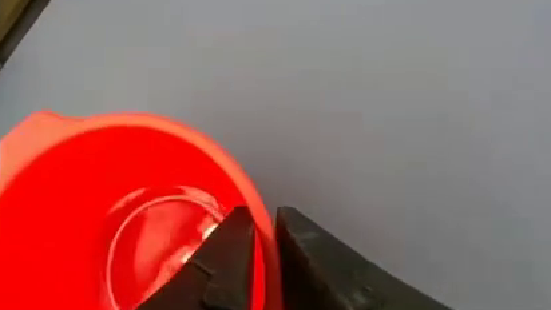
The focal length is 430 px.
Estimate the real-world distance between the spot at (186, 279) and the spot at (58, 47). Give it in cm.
approx 15.7 cm
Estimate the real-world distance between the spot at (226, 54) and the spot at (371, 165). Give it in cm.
approx 6.7 cm
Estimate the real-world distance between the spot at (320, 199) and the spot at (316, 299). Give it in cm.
approx 7.1 cm
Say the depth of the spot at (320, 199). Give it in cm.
Estimated at 14.4 cm.
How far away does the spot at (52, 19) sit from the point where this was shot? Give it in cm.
18.7 cm.
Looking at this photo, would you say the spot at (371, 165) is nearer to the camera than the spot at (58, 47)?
Yes
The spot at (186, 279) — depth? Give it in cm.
Somewhere near 6.8 cm.
